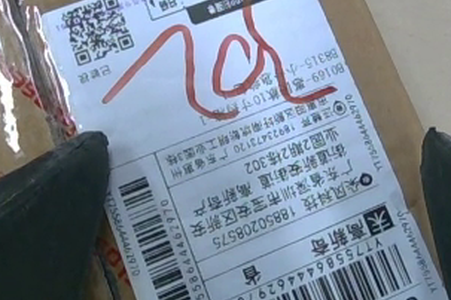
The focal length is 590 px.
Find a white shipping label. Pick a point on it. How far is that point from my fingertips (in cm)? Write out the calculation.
Where the fingertips would meet: at (260, 144), depth ≈ 14.9 cm
White shipping label: at (292, 296), depth ≈ 15.4 cm
Ahead = object depth − fingertip depth = 15.4 − 14.9 = 0.5 cm
Right of the fingertips ≈ 0.8 cm
Down from the fingertips ≈ 4.1 cm
Straight-line distance = √(ahead² + right² + down²) = √(0.5² + 0.8² + 4.1²) = 4.2 cm
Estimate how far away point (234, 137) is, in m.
0.163
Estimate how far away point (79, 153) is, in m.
0.127
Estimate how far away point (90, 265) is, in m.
0.135
